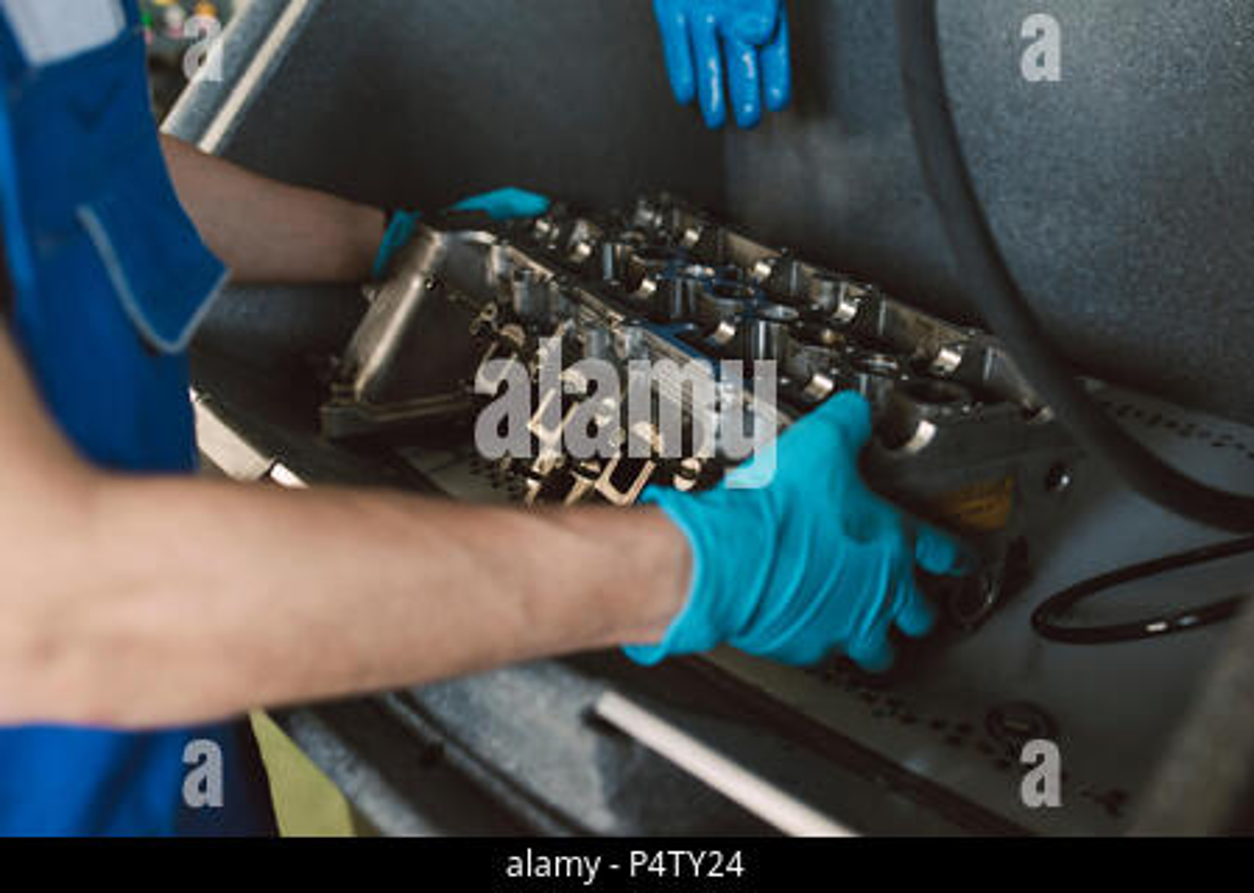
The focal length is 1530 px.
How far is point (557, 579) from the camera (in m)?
0.631
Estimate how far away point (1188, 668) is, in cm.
74.4
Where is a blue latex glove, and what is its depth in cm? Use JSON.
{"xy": [805, 556], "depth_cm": 72.1}
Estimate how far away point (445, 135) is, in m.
1.196
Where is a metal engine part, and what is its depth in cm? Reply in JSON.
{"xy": [699, 325], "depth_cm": 93.9}
